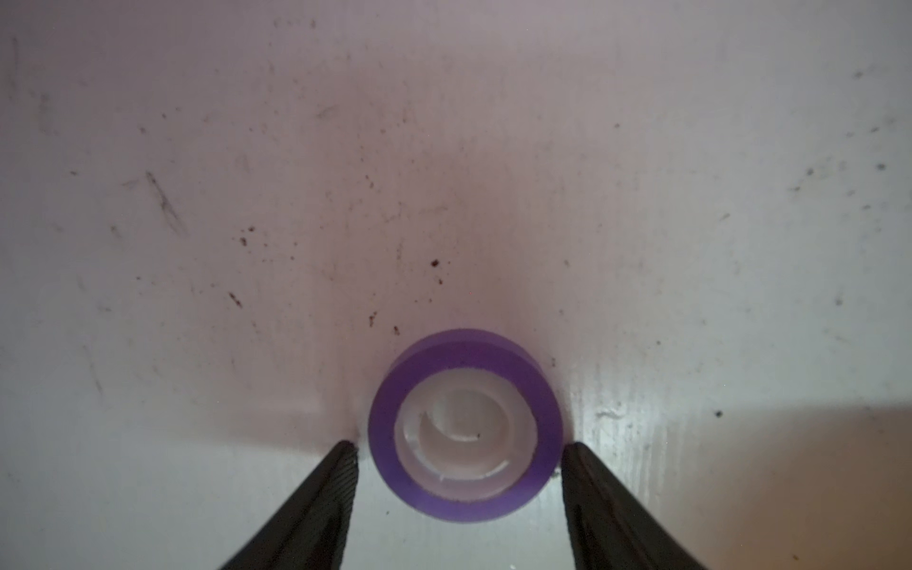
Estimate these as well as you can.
Estimate how much forward motion is left before the fingertips draw even with the purple tape roll located at (x=463, y=347).
0.008 m
left/right distance from the fingertips to the purple tape roll located at (x=463, y=347)
0.002 m to the right
